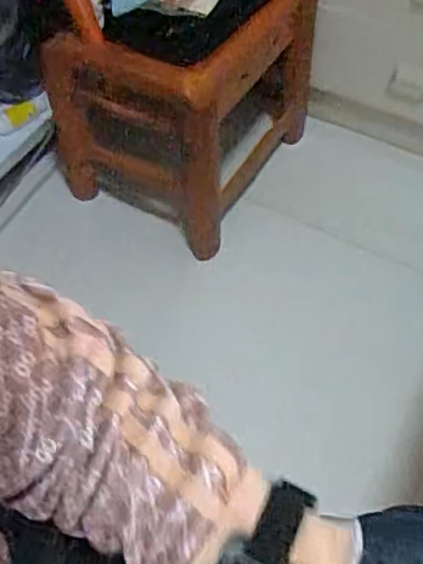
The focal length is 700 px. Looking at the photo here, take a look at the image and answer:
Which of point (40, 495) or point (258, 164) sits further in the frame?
point (258, 164)

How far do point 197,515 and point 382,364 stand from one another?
842 mm

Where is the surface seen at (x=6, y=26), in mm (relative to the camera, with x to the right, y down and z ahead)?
(-301, -376, 979)

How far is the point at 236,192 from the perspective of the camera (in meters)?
1.37

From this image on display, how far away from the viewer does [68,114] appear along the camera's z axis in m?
1.08

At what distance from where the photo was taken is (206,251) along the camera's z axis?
1182mm

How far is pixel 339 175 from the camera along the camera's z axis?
4.309 feet

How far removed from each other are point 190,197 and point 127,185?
0.377 feet

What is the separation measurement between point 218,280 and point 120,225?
0.635 feet

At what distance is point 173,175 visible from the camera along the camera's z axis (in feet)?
3.60

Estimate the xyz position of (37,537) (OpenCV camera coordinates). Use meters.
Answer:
(-0.101, 0.146, 0.412)

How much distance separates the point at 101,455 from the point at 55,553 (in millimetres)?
123

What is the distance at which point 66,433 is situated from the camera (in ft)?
1.04

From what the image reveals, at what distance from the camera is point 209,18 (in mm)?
923

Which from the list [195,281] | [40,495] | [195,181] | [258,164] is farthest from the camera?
[258,164]

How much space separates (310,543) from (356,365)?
82.2 centimetres

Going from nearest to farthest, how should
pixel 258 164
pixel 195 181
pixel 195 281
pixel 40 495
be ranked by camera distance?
pixel 40 495 < pixel 195 181 < pixel 195 281 < pixel 258 164

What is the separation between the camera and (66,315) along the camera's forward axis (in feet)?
1.08

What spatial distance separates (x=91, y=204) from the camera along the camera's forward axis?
120.8 cm

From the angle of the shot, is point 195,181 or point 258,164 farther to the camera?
point 258,164

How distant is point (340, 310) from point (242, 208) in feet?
0.78

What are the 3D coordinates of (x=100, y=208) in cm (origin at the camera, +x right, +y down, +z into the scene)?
(-19.6, -13.0, 120.6)

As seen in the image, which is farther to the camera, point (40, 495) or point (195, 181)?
point (195, 181)
